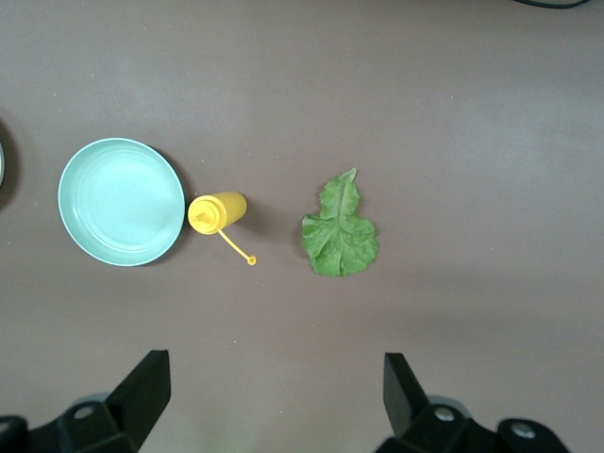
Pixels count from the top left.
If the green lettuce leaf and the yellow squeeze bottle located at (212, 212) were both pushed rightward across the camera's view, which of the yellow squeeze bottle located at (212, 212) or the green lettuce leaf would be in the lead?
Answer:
the green lettuce leaf
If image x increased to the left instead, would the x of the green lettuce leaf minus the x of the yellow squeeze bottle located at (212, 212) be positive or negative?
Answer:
negative
